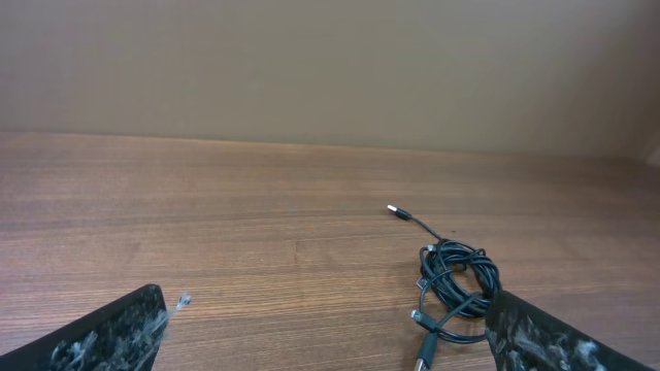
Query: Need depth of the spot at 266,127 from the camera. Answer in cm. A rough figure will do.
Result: Roughly 62 centimetres from the viewpoint.
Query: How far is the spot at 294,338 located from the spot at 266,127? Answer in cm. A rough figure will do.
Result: My estimate is 42 centimetres.
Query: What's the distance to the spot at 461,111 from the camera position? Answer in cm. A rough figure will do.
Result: About 68 centimetres.
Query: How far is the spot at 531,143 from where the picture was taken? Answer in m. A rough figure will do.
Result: 0.75 metres from the camera.
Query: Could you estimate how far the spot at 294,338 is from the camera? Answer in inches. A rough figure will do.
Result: 11 inches.
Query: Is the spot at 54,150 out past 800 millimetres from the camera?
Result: No.
